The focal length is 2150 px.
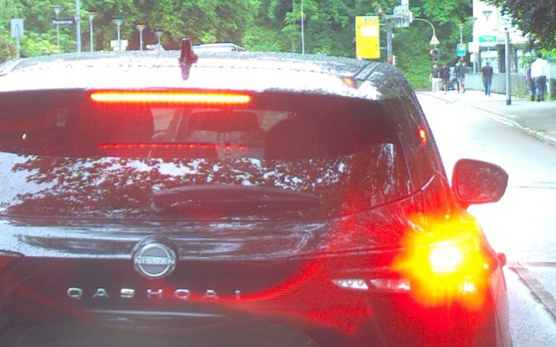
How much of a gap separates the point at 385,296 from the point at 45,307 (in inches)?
32.0

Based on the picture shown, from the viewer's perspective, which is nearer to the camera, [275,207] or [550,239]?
[275,207]

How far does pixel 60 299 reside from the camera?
16.8ft

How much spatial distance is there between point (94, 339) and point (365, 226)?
0.70 m

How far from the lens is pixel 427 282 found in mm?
5209

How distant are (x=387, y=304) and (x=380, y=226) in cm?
19

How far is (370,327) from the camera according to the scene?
5202mm

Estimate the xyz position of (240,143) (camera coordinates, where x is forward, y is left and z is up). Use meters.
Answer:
(5.11, 0.09, 0.07)

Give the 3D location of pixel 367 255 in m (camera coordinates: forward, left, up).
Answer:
(5.14, -0.21, -0.20)

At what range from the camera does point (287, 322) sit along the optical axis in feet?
16.9

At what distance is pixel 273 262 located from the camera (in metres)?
5.18

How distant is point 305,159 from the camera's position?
16.9 ft

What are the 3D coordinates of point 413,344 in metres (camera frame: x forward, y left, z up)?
(5.17, -0.33, -0.41)

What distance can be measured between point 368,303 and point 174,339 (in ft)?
1.55

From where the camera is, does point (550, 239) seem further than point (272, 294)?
Yes

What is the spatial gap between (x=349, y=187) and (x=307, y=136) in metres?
0.16

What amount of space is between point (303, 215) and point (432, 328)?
0.41m

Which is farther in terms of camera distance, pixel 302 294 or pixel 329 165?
pixel 329 165

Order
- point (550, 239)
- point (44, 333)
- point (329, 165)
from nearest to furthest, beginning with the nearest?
1. point (44, 333)
2. point (329, 165)
3. point (550, 239)

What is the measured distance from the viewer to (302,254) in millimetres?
5136

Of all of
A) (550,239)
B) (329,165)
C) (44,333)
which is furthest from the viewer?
(550,239)

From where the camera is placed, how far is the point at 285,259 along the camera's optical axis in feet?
17.1

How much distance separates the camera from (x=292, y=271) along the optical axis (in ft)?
17.1
